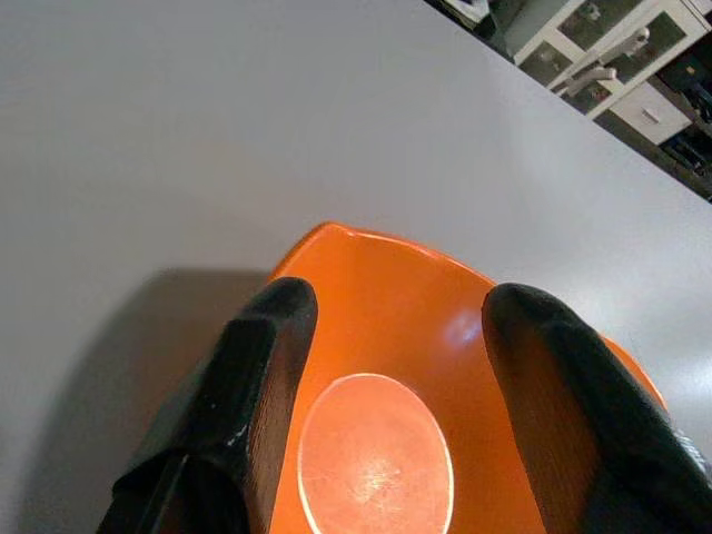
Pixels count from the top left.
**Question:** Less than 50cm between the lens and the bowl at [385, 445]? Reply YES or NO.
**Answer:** YES

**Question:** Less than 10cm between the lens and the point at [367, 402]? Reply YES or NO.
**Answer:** NO

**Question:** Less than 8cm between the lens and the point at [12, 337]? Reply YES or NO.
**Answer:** NO

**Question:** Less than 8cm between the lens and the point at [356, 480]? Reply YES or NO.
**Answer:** NO

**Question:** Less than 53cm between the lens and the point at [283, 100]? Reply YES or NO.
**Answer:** YES

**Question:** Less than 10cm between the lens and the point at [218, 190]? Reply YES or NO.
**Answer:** NO

